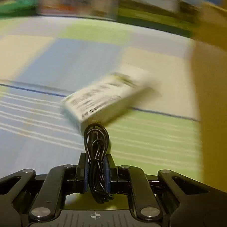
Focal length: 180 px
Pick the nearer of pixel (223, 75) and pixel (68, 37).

pixel (223, 75)

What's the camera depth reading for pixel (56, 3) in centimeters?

43.6

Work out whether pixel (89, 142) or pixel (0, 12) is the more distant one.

pixel (0, 12)

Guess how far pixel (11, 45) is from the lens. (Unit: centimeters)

33.1

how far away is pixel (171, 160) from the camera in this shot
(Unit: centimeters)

18.8

